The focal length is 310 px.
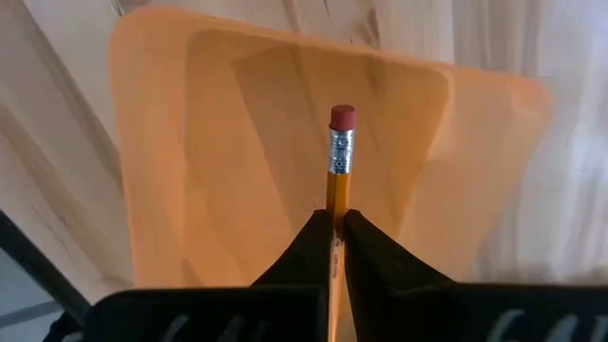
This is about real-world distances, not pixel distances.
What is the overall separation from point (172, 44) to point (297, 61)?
0.233ft

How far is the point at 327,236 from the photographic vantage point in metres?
0.08

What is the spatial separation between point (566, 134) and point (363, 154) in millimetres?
152

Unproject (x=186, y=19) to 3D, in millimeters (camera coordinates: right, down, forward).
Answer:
(-66, -83, 166)

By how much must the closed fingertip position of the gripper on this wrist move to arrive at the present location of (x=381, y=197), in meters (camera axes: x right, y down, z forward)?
(0.045, 0.001, 0.125)

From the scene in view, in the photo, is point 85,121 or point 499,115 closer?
point 85,121

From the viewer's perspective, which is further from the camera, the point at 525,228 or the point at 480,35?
the point at 525,228

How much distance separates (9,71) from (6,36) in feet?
0.06

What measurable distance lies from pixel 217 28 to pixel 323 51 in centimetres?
6.1

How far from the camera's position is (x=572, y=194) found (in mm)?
251

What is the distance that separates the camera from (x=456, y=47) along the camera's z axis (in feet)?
0.61

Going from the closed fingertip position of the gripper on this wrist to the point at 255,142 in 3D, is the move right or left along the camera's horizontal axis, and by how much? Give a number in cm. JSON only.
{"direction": "left", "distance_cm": 4.6}

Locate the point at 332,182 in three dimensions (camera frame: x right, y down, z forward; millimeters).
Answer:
(7, 4, 97)

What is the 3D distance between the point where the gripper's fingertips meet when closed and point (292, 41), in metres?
0.12

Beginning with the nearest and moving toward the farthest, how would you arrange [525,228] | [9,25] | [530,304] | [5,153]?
[530,304] < [9,25] < [5,153] < [525,228]

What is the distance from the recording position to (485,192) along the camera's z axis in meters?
0.24

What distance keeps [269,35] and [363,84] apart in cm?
6.3

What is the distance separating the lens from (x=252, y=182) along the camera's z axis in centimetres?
21.8

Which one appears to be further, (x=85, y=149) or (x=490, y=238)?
(x=490, y=238)

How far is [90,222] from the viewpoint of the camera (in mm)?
221

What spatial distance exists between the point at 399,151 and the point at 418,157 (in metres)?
0.02

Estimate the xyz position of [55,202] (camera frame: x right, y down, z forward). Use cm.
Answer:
(-17.5, 2.2, 21.1)

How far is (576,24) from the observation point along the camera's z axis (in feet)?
0.61

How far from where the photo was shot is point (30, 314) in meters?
0.26

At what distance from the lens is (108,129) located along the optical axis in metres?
0.19

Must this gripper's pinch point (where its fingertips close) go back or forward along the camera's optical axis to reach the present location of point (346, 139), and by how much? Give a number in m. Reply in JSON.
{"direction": "back", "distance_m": 0.019}

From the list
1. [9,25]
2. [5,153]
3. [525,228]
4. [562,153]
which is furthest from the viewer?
[525,228]
